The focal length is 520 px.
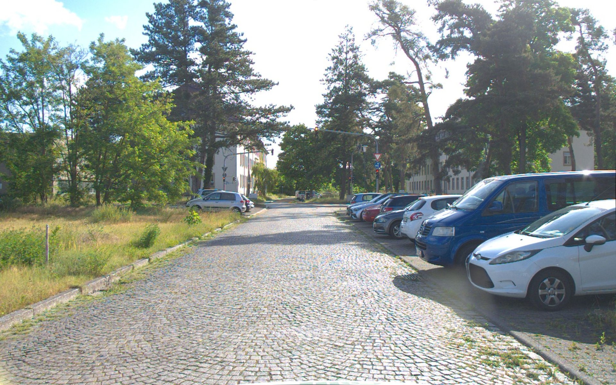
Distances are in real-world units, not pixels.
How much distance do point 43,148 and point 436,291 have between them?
97.4 ft

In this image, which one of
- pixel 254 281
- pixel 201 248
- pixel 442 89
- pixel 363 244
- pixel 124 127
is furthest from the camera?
pixel 442 89

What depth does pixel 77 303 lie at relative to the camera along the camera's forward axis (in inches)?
302

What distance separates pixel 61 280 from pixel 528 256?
729 cm

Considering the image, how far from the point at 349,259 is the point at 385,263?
83 cm

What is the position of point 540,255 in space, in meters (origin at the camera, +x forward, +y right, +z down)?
(7.32, 3.21, 0.89)

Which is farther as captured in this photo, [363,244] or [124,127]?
[124,127]

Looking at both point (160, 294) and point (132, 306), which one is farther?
point (160, 294)

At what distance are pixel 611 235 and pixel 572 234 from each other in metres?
0.51

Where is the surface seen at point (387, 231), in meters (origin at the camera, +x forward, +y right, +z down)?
(18.08, 2.60, 1.39)

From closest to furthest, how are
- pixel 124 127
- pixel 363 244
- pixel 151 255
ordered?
pixel 151 255 → pixel 363 244 → pixel 124 127

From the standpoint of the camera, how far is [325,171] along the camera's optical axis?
7863 centimetres

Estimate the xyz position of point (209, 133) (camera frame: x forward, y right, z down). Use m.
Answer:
(52.49, -10.50, -5.35)

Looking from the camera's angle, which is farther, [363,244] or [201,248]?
[363,244]

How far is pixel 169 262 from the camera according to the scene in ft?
39.7

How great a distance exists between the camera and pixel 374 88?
72914mm

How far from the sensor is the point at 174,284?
29.5 ft

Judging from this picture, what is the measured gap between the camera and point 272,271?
9.99 meters

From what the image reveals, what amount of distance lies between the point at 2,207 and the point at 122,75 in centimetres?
1025

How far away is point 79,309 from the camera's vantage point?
7.31m

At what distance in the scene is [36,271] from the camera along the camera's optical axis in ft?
29.0

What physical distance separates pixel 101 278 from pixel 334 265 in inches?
182

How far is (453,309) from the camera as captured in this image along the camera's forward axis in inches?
289
